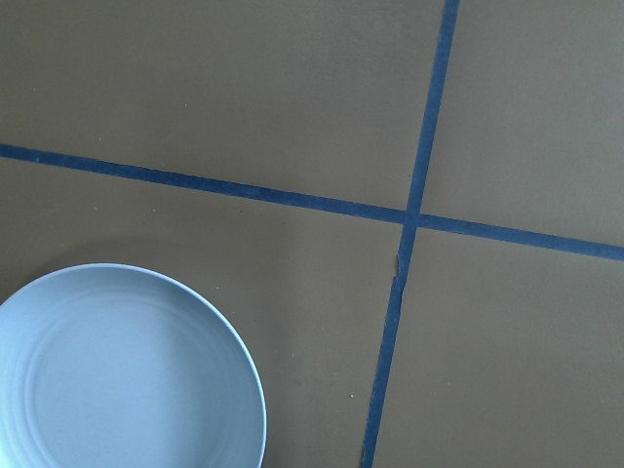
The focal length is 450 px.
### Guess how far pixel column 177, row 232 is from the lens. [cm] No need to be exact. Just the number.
34

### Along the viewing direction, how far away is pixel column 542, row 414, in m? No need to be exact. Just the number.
0.34

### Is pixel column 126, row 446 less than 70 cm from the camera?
Yes.

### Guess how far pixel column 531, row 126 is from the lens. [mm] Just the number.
327

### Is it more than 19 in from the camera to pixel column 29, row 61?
No.

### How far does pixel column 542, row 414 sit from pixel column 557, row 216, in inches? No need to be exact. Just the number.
6

